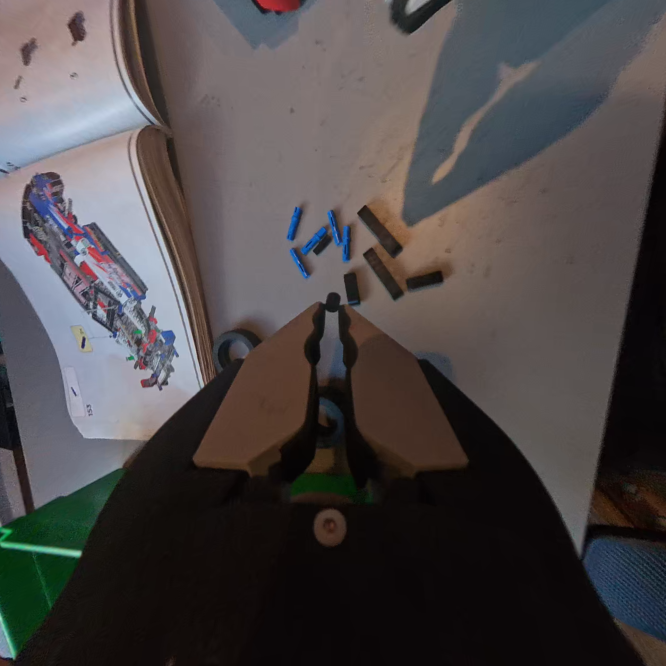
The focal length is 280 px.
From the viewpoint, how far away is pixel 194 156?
0.730ft

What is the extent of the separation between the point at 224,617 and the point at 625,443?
35.8 cm

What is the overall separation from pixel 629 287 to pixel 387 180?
15.8 centimetres

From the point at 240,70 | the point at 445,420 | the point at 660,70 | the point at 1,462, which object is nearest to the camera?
the point at 445,420

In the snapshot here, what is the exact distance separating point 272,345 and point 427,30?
214mm

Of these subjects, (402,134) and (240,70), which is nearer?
(402,134)

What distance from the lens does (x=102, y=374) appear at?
0.279 metres

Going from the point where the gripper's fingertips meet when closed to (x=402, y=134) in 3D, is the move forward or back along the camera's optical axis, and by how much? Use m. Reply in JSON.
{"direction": "forward", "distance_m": 0.029}

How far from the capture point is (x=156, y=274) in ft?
0.722

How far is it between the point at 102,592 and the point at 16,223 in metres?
0.329

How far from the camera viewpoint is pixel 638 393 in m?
0.243

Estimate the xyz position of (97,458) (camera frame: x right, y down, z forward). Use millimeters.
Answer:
(-263, 141, 312)

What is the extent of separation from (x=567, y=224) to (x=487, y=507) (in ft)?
0.601

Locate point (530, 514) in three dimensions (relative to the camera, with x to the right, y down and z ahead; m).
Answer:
(0.039, 0.036, 0.055)

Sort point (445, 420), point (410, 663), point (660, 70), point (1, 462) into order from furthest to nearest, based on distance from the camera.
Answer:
point (1, 462) → point (660, 70) → point (445, 420) → point (410, 663)

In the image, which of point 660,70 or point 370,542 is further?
point 660,70

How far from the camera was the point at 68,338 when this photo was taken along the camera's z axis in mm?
282

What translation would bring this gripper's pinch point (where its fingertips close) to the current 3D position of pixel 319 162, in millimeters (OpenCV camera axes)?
(-9, -106, 46)

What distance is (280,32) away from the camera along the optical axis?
7.51 inches

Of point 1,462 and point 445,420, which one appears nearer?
point 445,420

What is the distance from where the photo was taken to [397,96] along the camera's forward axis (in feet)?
0.587

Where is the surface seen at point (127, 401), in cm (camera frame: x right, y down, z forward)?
(-20.1, 6.7, 27.3)

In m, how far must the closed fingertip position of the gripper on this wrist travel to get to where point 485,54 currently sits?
0.173

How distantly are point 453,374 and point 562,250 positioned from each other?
100 millimetres

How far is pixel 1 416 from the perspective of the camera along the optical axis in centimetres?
34.7

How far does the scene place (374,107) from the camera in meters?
0.184

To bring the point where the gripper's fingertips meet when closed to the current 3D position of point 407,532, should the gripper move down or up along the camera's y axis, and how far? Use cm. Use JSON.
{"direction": "down", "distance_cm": 5.0}
